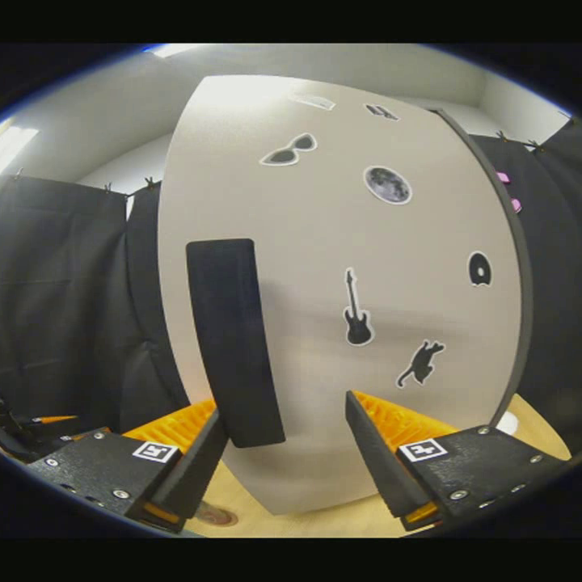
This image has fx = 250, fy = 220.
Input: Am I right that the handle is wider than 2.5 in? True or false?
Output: false
